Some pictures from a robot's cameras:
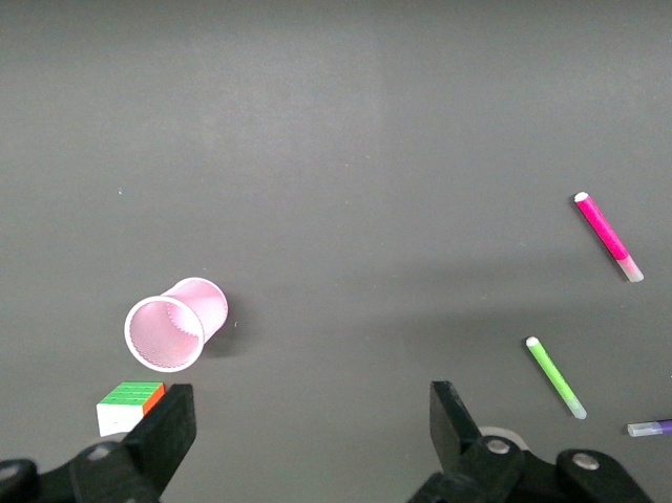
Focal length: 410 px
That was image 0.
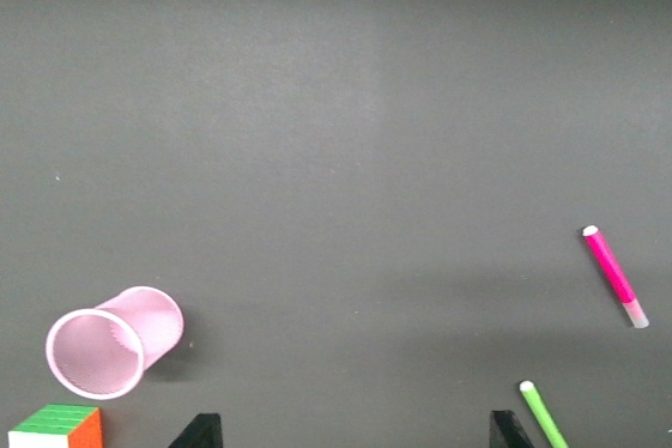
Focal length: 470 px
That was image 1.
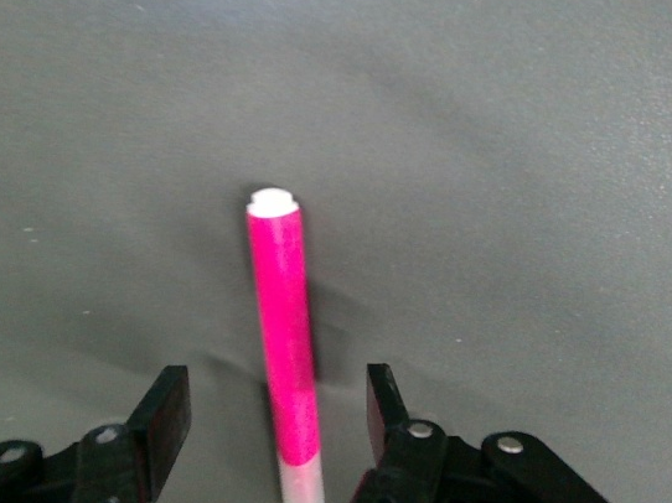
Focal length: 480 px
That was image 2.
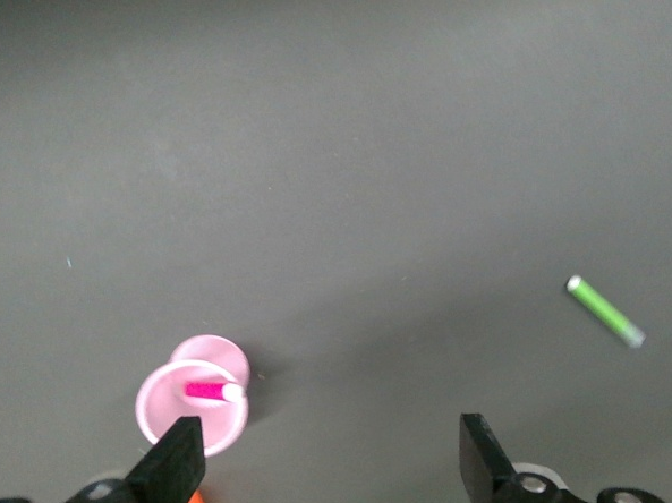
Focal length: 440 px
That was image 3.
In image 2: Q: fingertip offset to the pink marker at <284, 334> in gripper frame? Right by 0.3 centimetres, up by 3.1 centimetres and back by 1.5 centimetres
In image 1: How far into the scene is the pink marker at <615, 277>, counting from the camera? 50.3 centimetres
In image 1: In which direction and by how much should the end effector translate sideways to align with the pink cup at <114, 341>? Left by 28.7 centimetres
